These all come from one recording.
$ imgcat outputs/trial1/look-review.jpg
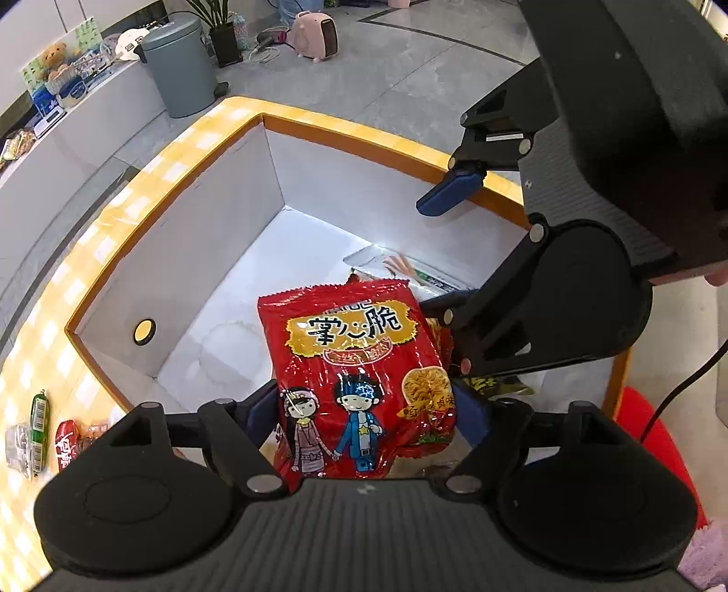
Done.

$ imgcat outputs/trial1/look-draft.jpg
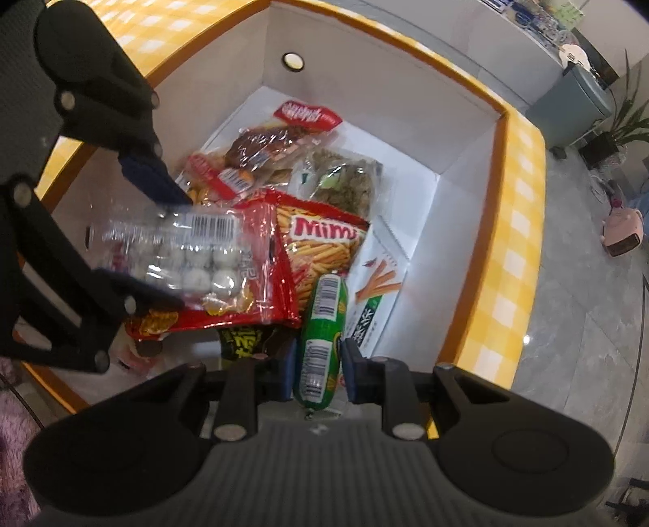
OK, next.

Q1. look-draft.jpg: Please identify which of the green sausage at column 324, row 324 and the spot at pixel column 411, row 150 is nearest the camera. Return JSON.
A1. {"estimate": "green sausage at column 324, row 324"}

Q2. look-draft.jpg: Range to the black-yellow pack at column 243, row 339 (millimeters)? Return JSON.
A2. {"estimate_mm": 159}

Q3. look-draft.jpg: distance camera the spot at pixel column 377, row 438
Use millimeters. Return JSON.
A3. {"estimate_mm": 52}

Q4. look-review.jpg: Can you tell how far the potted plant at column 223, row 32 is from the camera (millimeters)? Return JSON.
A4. {"estimate_mm": 1081}

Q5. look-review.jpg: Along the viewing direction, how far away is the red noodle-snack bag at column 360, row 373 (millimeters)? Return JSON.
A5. {"estimate_mm": 128}

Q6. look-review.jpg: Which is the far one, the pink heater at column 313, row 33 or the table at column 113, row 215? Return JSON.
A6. {"estimate": "pink heater"}

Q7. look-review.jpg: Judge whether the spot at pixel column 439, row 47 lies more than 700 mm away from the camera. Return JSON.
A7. {"estimate": true}

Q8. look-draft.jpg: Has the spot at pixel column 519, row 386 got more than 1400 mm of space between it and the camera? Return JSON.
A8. {"estimate": false}

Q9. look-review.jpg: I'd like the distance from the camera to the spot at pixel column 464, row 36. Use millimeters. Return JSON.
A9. {"estimate_mm": 1397}

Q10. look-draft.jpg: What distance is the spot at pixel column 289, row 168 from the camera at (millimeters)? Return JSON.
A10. {"estimate_mm": 214}

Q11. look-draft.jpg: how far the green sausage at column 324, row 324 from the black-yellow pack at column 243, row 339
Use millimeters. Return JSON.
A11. {"estimate_mm": 51}

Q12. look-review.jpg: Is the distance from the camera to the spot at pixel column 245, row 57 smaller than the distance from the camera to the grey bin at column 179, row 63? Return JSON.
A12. {"estimate": false}

